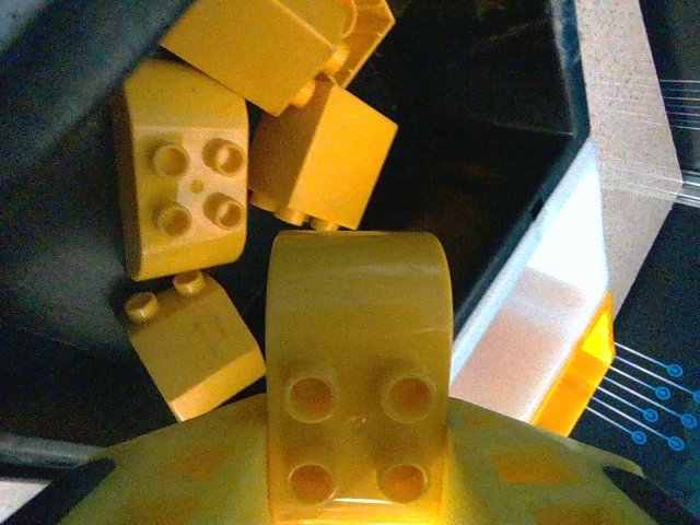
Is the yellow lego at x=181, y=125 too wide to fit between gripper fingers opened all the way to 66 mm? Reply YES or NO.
NO.
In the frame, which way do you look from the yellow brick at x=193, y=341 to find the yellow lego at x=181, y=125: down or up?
up
